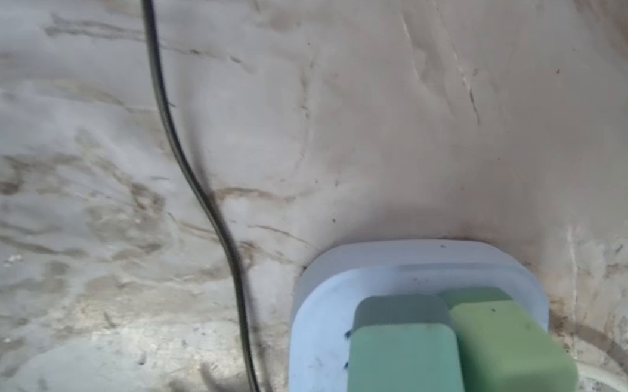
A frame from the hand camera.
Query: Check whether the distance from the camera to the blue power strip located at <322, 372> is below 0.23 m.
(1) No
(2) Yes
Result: (2)
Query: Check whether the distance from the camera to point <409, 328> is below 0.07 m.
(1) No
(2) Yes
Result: (1)
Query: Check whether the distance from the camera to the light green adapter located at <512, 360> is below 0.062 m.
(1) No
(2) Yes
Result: (1)
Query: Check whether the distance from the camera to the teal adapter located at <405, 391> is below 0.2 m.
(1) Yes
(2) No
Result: (1)
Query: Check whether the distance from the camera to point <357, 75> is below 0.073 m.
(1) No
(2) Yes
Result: (1)
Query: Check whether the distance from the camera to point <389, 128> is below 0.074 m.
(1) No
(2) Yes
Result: (1)
